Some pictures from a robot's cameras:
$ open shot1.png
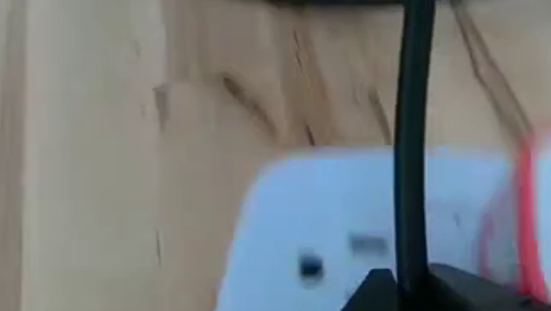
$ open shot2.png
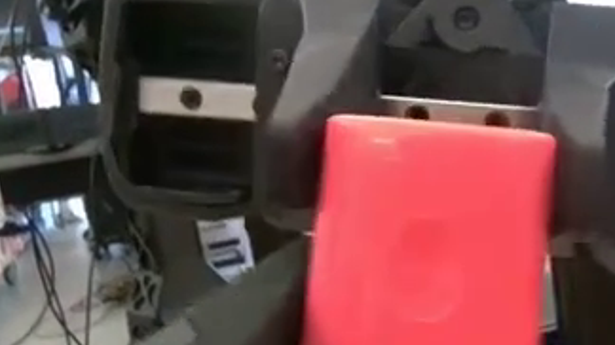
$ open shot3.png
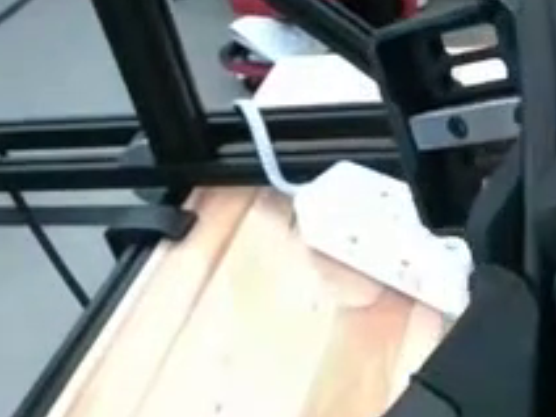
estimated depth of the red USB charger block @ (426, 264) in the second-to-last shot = 85 mm
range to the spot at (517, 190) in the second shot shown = 84 mm
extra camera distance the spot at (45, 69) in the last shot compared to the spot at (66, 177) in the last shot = 2039 mm
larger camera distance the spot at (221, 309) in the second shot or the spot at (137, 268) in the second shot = the spot at (137, 268) in the second shot
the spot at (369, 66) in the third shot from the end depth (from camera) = 183 mm
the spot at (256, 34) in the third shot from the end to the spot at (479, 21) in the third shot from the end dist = 78 mm
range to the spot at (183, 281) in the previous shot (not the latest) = 486 mm
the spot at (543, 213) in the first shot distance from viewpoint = 130 mm
